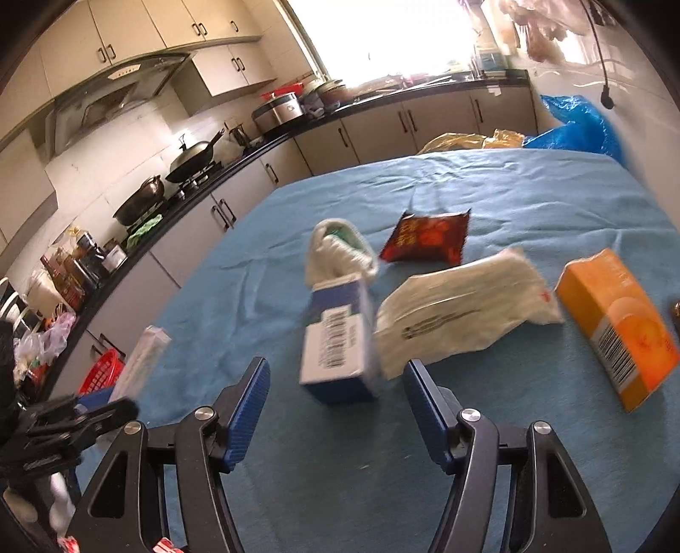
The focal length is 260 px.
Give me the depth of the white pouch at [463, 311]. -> Approximately 12.8 cm.
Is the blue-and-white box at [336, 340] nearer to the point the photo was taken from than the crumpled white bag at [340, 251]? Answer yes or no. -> Yes
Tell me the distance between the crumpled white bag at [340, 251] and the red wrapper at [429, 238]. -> 7.0 cm or so.
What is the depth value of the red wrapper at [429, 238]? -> Roughly 18.5 cm.
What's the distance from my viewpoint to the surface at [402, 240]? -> 20.7 cm from the camera.
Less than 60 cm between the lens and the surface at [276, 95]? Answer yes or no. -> No
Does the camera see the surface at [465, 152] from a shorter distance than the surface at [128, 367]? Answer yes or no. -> No
